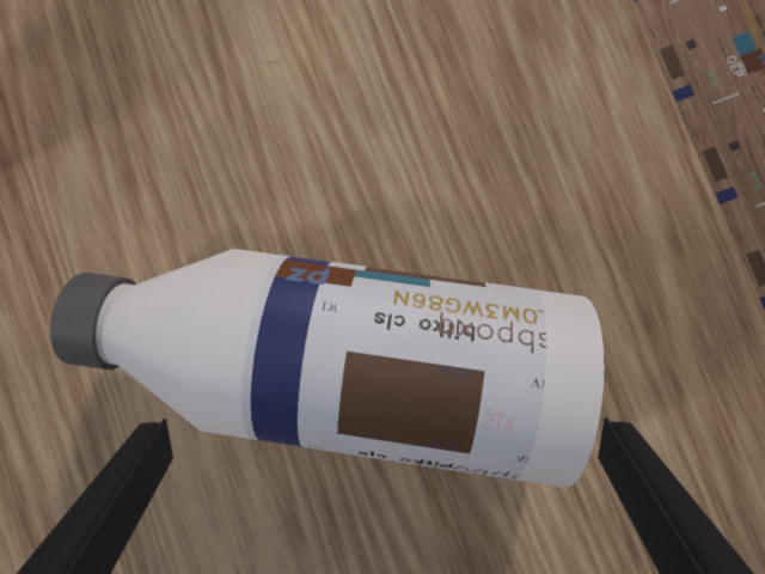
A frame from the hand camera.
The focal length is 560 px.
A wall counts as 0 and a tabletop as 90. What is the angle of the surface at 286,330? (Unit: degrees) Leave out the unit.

76

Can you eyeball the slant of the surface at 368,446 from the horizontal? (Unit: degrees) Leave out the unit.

51

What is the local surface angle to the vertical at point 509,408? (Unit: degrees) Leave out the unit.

83

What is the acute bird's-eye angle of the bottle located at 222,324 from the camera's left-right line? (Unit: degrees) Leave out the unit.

8

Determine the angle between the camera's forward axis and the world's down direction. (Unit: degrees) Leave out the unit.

4

